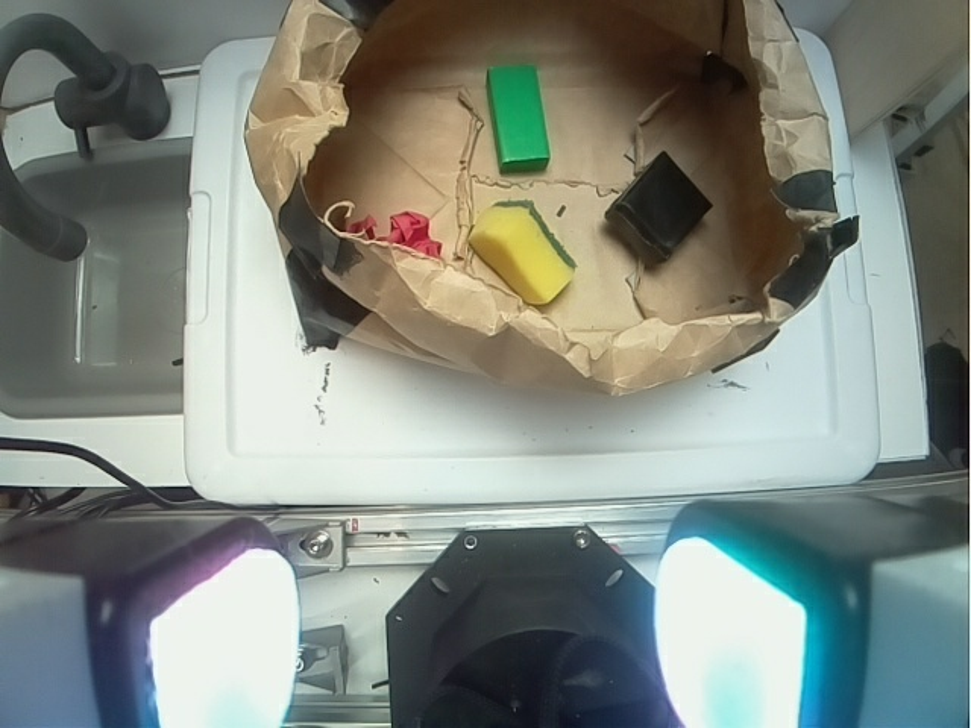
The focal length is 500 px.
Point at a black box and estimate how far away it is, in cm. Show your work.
Position in the image: (660, 207)
Endpoints: (627, 244), (688, 177)
Span in pixels = √((688 - 627)² + (244 - 177)²) = 91 px
Real span ≈ 5.0 cm
Depth = focal length × real span / span in pixels = 500 × 5.0 / 91 = 27.5 cm
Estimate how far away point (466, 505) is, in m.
0.286
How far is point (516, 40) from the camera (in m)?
0.297
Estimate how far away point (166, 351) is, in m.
0.316
